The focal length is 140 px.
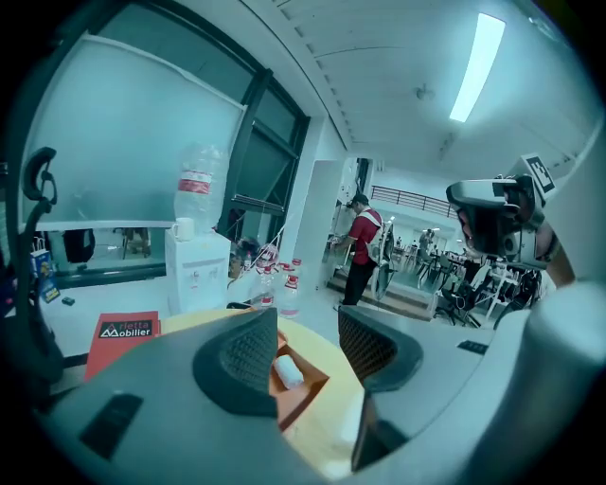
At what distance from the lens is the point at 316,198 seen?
5.802 ft

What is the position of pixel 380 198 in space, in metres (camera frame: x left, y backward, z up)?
(-4.408, -7.688, 2.495)

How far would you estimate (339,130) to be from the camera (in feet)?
6.780

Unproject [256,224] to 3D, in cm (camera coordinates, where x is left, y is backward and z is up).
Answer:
(77.3, -217.0, 24.8)

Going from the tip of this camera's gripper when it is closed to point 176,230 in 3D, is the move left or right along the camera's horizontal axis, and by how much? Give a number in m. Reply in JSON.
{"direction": "left", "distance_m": 0.563}

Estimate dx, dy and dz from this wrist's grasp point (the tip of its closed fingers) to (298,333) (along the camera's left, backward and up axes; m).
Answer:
(0.027, -0.254, -0.212)

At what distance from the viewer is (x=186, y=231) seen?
0.528 metres

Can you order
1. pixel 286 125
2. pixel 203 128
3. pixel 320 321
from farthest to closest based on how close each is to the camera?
pixel 286 125, pixel 320 321, pixel 203 128

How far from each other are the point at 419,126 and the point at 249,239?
10.064 feet

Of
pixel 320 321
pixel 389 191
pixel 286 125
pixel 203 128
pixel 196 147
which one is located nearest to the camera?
pixel 196 147

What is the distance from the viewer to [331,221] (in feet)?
5.566

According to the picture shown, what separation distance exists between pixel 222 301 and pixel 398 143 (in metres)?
3.479

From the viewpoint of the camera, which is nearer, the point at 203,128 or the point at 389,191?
the point at 203,128

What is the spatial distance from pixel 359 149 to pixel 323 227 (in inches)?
84.59

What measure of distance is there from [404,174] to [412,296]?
7707 mm

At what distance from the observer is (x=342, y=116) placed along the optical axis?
188.1 centimetres

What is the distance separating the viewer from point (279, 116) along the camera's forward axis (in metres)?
1.532

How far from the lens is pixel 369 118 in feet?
5.822

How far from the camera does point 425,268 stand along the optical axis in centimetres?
335.7

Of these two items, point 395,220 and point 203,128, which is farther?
point 395,220

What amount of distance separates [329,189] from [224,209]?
3.926 ft

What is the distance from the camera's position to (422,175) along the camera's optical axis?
6.308 m

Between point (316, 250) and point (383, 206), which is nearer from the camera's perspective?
point (316, 250)

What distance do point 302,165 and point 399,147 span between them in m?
2.085

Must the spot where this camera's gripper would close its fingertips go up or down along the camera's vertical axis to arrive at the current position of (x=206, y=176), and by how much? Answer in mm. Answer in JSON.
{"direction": "up", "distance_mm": 356}

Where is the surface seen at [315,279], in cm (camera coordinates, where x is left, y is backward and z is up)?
(-13.5, -181.0, -51.0)

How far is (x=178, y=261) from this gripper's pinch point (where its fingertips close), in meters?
0.712
